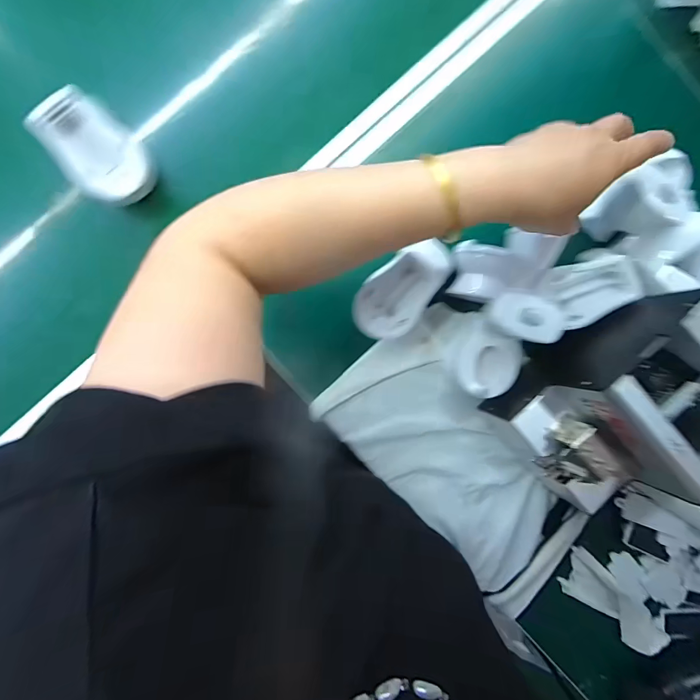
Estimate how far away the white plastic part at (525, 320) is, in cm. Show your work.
Endpoints: (486, 308), (564, 325)
Physical size ≈ 7.5 cm
Size in the image = sqrt((564 - 486)^2 + (325 - 308)^2) = 80 px
Focal length ≈ 340 px
Depth = focal length * physical size / size in the image = 340 * 7.5 / 80 = 31.9 cm
